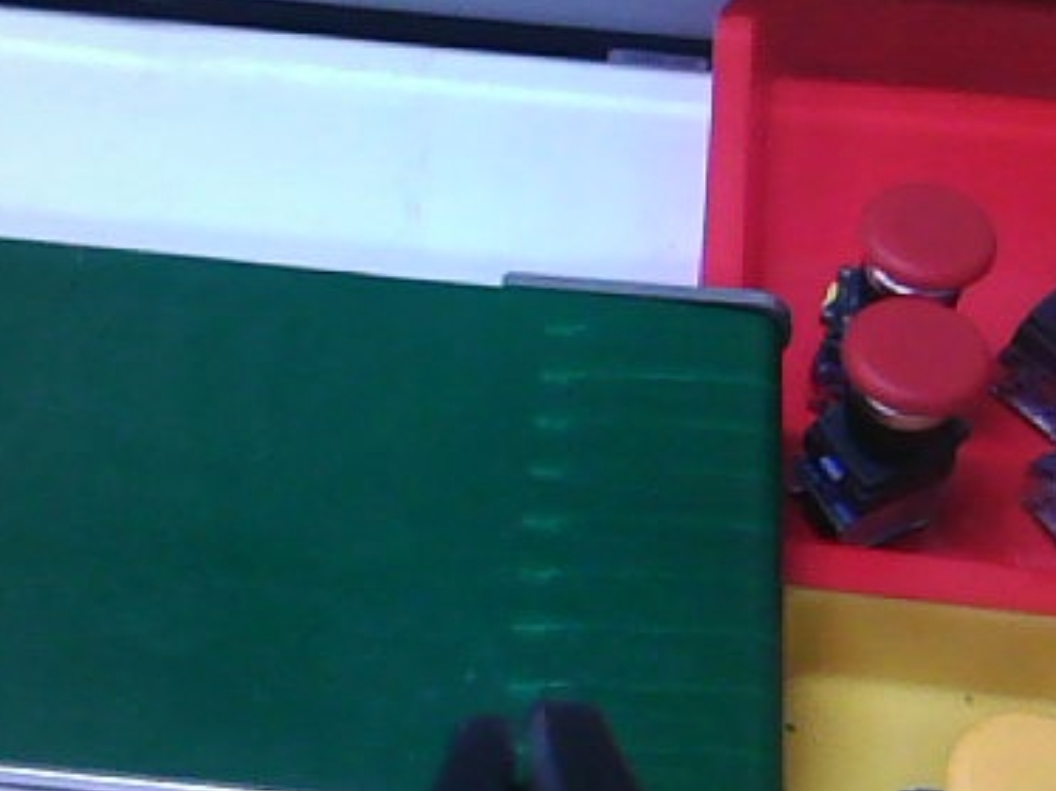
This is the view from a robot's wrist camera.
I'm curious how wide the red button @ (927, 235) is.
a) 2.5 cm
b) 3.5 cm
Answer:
b) 3.5 cm
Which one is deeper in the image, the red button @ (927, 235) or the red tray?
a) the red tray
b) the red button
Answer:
a) the red tray
